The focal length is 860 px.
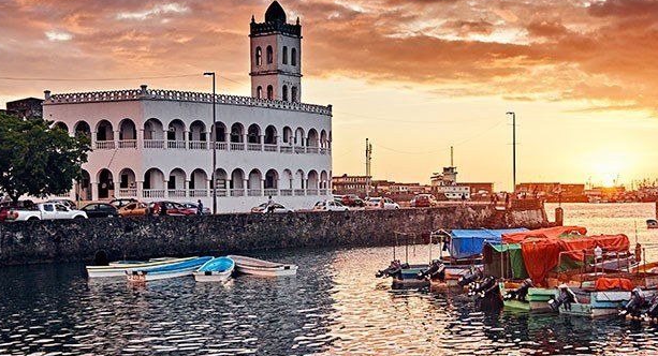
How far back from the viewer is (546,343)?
99.7 ft

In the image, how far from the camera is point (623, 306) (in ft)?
116

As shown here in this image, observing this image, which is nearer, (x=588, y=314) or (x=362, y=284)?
(x=588, y=314)

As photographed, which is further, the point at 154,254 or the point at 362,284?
the point at 154,254

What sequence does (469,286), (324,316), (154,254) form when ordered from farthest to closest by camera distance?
(154,254), (469,286), (324,316)

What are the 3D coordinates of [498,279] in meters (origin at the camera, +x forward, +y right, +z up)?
(43.03, 8.68, -5.21)

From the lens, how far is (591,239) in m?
47.3

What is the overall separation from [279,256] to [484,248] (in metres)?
33.6

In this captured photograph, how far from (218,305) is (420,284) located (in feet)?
39.2

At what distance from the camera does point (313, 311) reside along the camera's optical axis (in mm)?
40428

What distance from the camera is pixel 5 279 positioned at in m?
56.5

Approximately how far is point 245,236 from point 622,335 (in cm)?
4935

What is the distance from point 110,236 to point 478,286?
1354 inches

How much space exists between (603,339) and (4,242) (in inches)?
1833

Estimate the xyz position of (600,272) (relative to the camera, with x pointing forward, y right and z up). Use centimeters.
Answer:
(4013, 1317, -466)

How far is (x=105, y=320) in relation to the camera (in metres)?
39.0

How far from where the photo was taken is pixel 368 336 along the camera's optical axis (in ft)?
109

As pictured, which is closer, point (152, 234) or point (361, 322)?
point (361, 322)

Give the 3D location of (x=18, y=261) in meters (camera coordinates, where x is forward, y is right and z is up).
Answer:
(64.90, -21.08, -5.85)

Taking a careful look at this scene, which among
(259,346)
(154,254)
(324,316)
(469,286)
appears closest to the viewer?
(259,346)

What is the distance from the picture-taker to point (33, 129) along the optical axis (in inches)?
3120

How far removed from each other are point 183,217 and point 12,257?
13.5 meters

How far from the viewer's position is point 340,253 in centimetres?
7839
